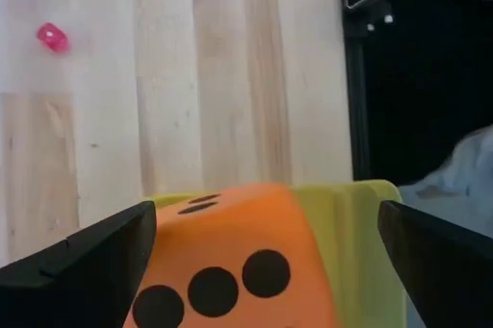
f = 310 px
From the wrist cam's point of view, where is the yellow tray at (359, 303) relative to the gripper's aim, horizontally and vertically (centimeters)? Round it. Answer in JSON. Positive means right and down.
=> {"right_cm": 9, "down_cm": 15}
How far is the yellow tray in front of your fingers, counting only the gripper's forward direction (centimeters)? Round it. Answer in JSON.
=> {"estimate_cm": 11}
